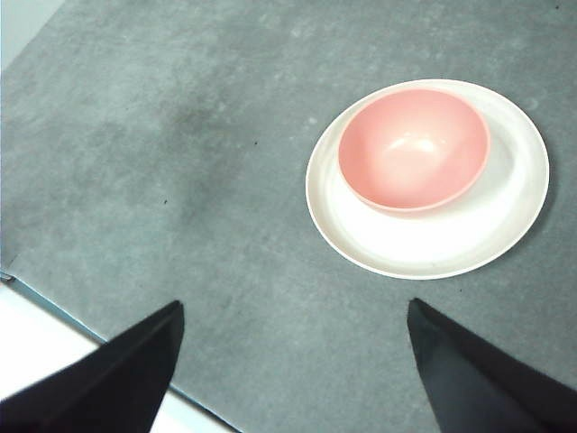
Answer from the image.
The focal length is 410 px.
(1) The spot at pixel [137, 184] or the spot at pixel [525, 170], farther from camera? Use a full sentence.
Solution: Of the pair the spot at pixel [137, 184] and the spot at pixel [525, 170], the one farther out is the spot at pixel [137, 184].
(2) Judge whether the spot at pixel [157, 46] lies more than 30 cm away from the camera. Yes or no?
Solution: Yes
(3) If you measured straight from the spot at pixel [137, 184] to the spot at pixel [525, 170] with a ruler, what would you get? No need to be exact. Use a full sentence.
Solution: The direct distance between the spot at pixel [137, 184] and the spot at pixel [525, 170] works out to 41 cm.
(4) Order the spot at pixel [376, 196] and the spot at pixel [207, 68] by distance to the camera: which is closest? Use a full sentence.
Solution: Depth-wise, of the spot at pixel [376, 196] and the spot at pixel [207, 68], the nearer is the spot at pixel [376, 196].
